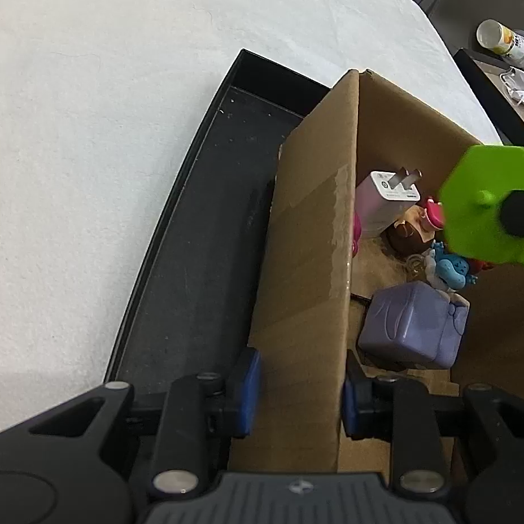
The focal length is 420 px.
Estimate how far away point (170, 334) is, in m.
0.190
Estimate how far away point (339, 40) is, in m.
0.376
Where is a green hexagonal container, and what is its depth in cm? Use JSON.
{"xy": [490, 215], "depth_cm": 15.5}
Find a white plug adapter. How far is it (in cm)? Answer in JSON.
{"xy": [386, 197], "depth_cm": 22.0}
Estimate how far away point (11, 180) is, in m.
0.179
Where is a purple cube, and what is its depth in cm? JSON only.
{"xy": [409, 327], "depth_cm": 20.0}
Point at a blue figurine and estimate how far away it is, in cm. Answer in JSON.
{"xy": [450, 269], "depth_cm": 23.0}
